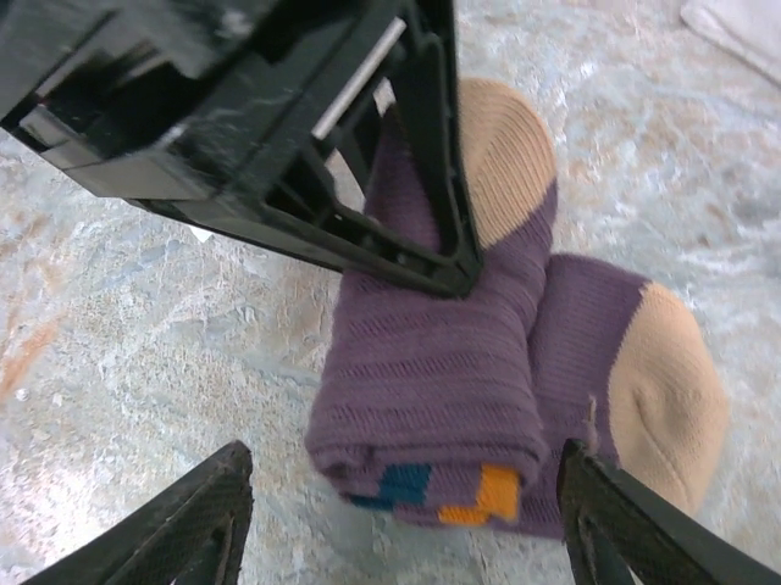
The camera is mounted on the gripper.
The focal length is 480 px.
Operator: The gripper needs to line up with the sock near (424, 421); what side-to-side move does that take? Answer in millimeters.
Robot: right: 4 mm
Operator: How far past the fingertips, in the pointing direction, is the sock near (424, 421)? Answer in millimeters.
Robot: 12 mm
